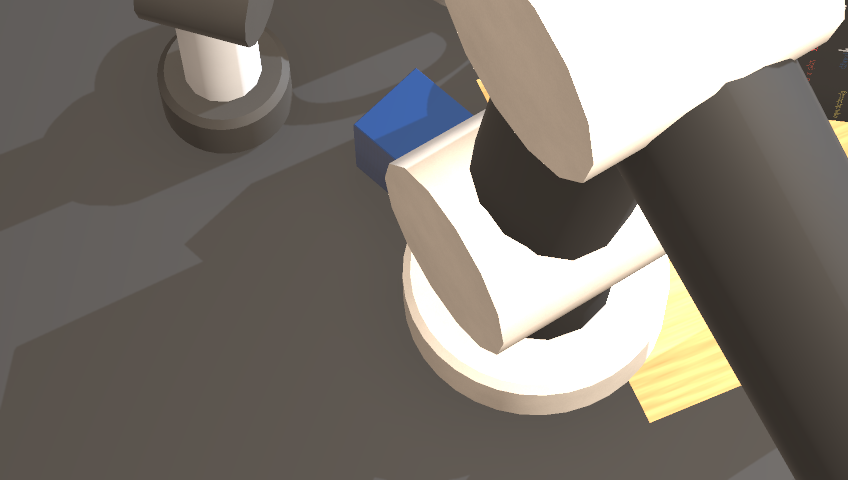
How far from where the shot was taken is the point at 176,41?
128.0 centimetres

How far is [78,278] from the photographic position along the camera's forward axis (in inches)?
49.46

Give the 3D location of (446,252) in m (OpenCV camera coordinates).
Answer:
(0.011, 0.006, 1.123)

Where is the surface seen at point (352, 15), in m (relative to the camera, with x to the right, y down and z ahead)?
(-0.041, -0.127, 1.327)

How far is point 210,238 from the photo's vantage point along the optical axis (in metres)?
1.266

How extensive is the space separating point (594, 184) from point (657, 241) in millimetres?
143

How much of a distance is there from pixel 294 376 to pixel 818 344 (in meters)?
0.379

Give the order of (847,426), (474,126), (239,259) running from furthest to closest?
(239,259) > (474,126) > (847,426)

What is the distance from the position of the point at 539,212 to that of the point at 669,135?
0.550ft

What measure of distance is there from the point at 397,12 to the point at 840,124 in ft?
0.839

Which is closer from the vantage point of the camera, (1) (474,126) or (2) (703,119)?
(2) (703,119)

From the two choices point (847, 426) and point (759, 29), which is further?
point (847, 426)

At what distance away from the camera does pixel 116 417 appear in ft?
4.005

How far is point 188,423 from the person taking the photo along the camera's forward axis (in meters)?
1.219

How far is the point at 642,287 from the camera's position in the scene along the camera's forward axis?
3.976ft

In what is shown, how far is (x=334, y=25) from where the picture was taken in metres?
1.324

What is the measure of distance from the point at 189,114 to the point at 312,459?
7.88 inches

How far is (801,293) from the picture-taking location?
0.915 metres

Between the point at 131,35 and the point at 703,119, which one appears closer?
the point at 703,119

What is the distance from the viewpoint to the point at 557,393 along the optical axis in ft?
3.906

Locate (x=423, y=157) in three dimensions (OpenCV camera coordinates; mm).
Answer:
(0, -39, 1114)

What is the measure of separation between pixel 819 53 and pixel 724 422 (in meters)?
0.201

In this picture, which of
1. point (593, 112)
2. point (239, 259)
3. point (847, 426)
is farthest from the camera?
point (239, 259)
